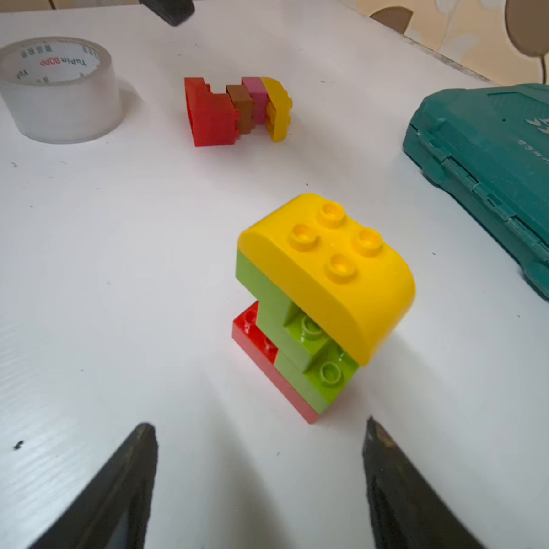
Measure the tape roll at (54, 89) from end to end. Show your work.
True size ≈ 10.7 cm
Edge pixels: (42, 36), (69, 143)
Apparent size = √((69 − 42)² + (143 − 36)²) = 110 px
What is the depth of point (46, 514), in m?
0.129
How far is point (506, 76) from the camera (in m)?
0.494
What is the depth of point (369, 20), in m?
0.614
